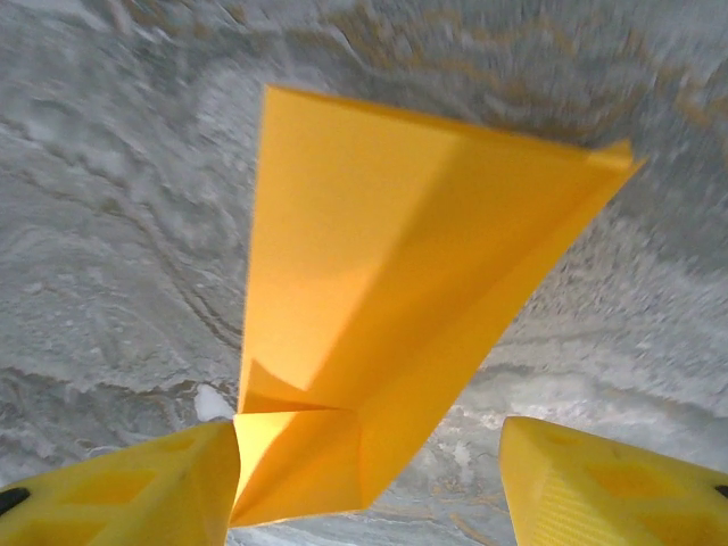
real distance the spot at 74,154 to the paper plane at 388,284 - 0.14 m.
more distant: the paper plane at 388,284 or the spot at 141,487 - The paper plane at 388,284.
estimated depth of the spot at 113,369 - 0.20 m.
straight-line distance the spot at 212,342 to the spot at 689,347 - 0.16 m.
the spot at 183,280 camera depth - 0.17 m.
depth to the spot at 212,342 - 0.18 m.
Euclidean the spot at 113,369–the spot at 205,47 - 0.15 m.
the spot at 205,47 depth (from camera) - 0.14 m.
